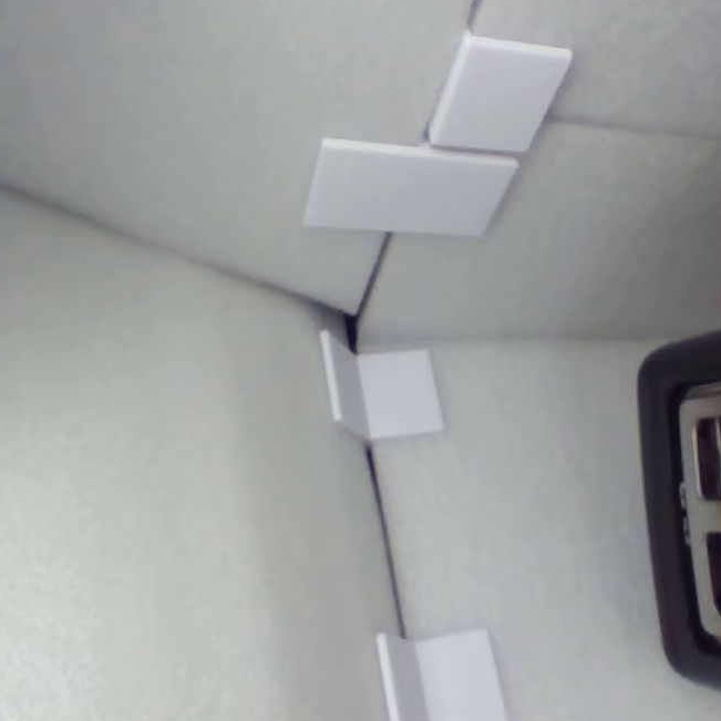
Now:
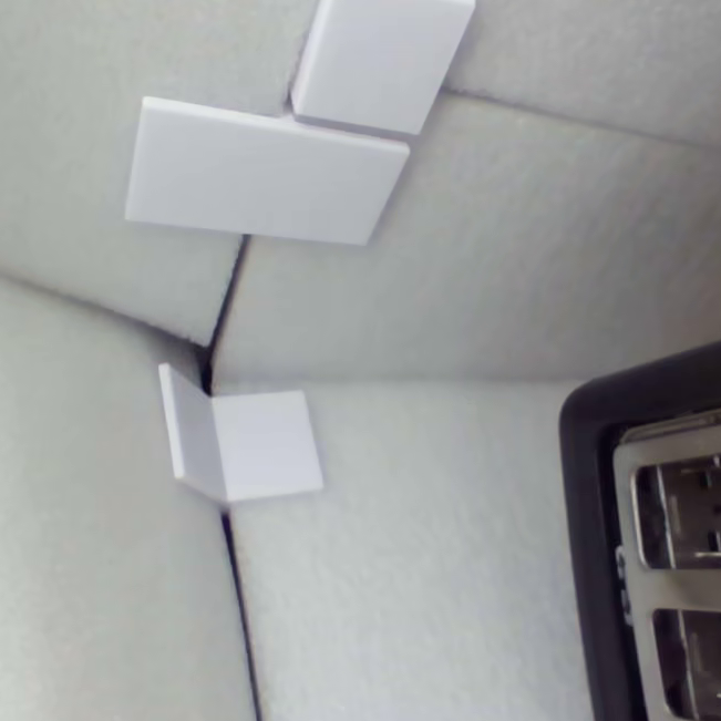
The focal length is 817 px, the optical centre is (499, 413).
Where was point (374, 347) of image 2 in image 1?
[485, 312]
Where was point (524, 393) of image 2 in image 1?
[611, 348]
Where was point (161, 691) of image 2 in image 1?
[333, 576]
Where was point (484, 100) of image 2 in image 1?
[580, 122]
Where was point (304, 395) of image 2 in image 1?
[428, 354]
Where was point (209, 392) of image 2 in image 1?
[355, 351]
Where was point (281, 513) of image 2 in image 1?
[411, 448]
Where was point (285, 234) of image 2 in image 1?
[418, 230]
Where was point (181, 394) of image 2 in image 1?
[336, 355]
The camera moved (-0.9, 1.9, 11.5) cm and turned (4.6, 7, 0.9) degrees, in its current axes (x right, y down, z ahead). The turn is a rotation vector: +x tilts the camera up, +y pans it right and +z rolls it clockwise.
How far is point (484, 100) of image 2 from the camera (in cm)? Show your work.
Same point in image 1: (580, 122)
Lens distortion: small
Corrected for the turn = (580, 122) rotated by (-4.6, -7, -0.9) degrees = (475, 195)
Parallax in y = 195 - 100 = 95 px
Pixels from centre = 195 - 413 = -218 px
Depth = (focal length * move down - pixels from centre * move ahead) / parallax = (817 * 1.9 - (-218) * 11.5) / 95 = (1552.3 - (-2507)) / 95 = 4059.3 / 95 = 42.7 cm
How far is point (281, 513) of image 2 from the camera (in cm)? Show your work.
Same point in image 1: (411, 448)
Lens distortion: small
Corrected for the turn = (411, 448) rotated by (-4.6, -7, -0.9) degrees = (308, 518)
Parallax in x = 308 - 281 = 27 px
Pixels from centre = 308 - 499 = -191 px
Depth = (focal length * move right - pixels from centre * move ahead) / parallax = (817 * (-0.9) - (-191) * 11.5) / 27 = (-735.3 - (-2196.5)) / 27 = 1461.2 / 27 = 54.1 cm
